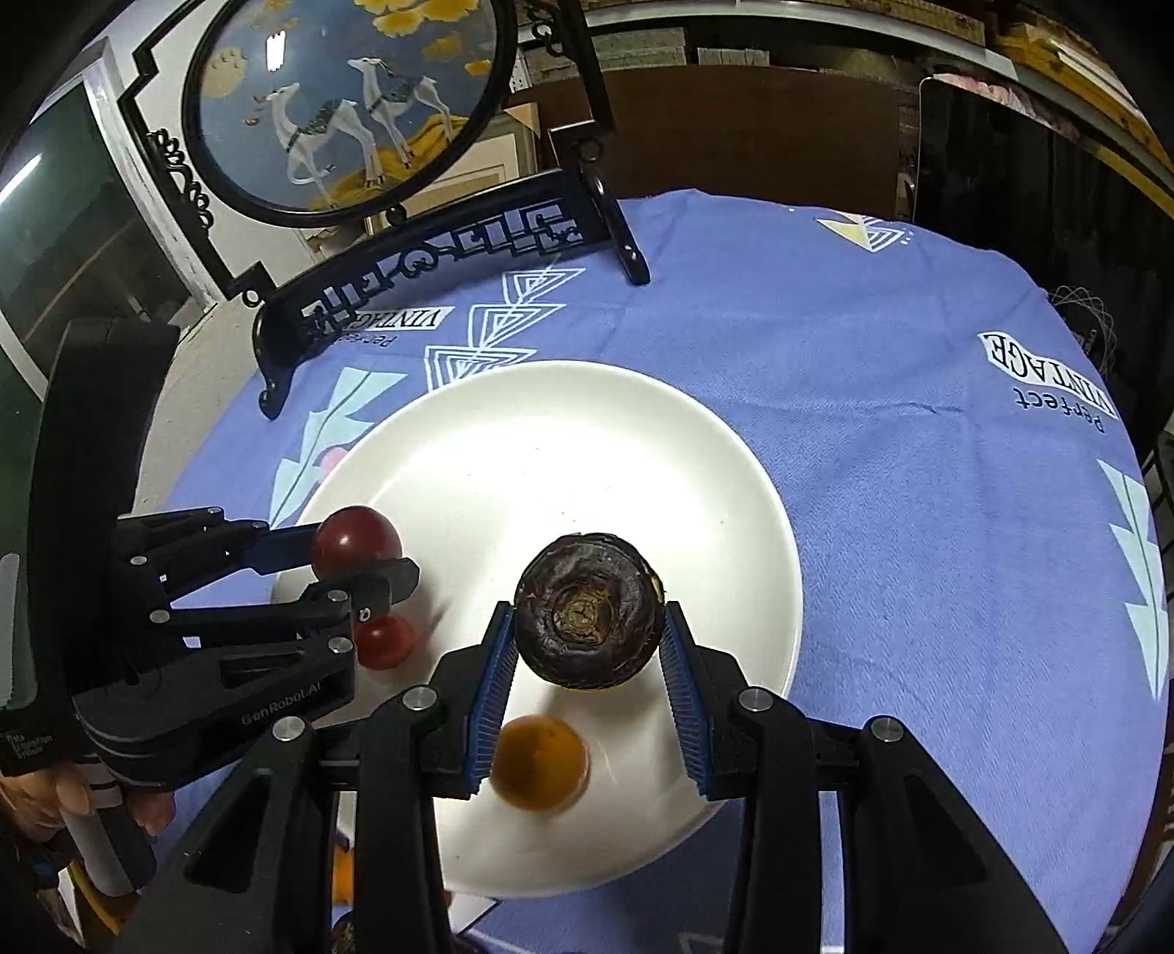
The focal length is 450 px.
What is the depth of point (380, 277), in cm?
36.2
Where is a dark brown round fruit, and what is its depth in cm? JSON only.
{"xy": [588, 601], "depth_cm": 10.8}
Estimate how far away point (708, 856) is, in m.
0.129
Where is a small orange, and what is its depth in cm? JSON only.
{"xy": [540, 759], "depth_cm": 13.2}
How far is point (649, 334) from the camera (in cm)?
29.7
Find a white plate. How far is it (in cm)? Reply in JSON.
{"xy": [503, 461], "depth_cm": 24.6}
